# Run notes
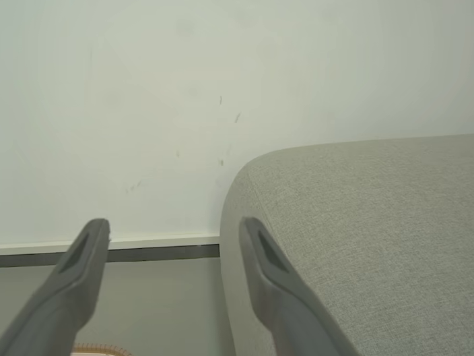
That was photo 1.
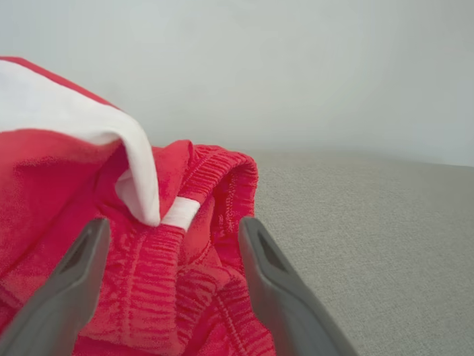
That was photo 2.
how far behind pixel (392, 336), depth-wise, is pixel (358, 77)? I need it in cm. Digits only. 31.1
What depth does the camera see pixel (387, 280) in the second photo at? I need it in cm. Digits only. 26.6
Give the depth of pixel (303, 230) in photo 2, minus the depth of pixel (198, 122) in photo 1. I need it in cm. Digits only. -36.8
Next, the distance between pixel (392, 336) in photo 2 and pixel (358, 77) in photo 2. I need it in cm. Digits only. 40.8
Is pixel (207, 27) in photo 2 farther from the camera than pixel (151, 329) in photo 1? no
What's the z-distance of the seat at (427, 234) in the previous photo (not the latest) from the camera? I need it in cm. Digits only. 31.8
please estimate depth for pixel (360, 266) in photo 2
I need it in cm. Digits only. 26.7
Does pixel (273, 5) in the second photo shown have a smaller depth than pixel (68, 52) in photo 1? yes
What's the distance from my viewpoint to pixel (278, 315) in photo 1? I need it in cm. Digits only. 7.6
